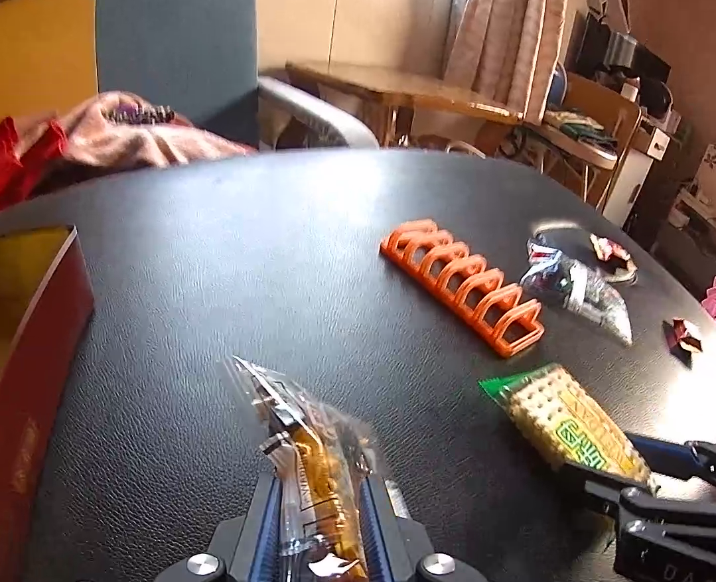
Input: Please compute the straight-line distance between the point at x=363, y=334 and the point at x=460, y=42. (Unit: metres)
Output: 1.495 metres or so.
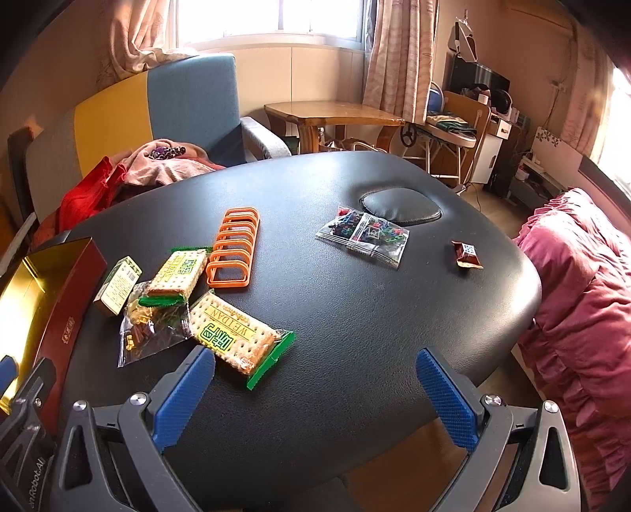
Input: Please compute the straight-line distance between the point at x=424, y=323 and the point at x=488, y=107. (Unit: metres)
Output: 1.910 metres or so.
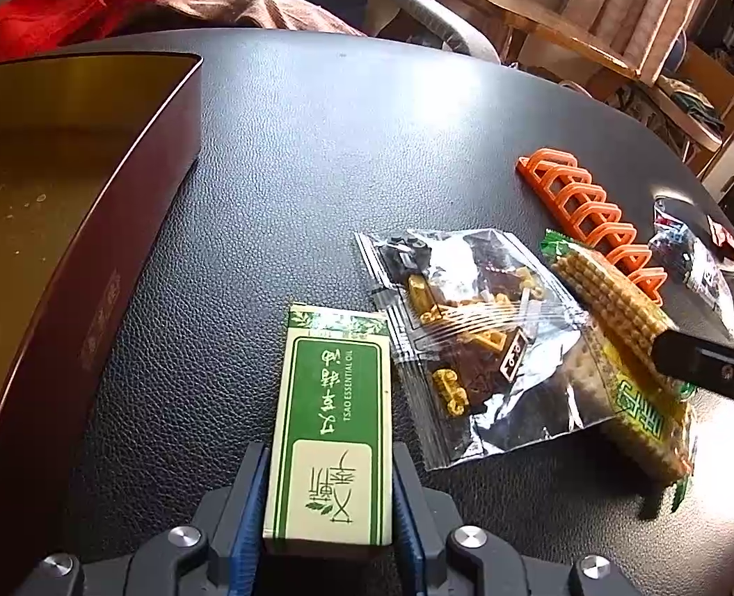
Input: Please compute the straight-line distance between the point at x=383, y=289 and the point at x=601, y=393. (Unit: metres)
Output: 0.103 metres or so.
